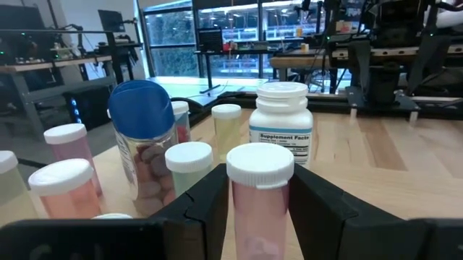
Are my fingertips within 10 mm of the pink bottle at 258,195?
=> No.
